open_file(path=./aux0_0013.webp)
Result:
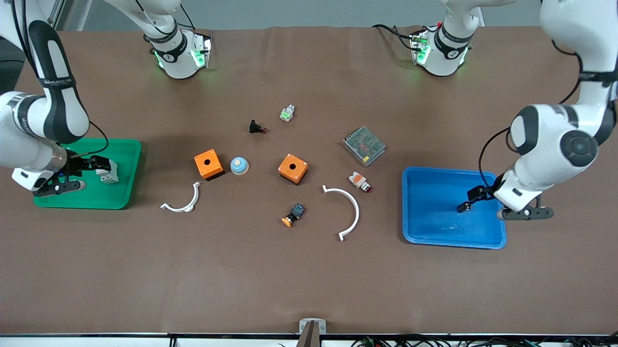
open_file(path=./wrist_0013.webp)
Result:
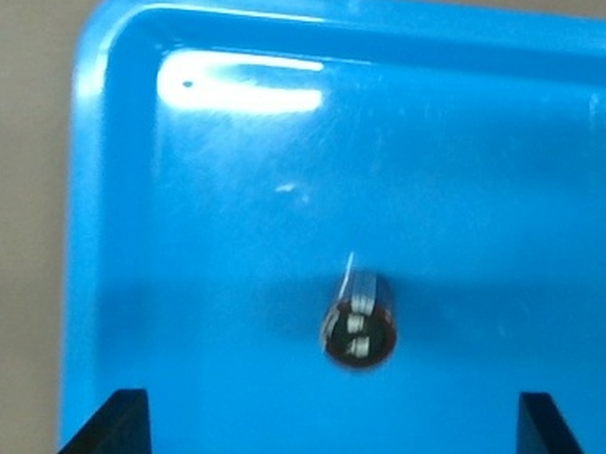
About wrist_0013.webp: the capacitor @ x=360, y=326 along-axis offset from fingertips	0.09 m.
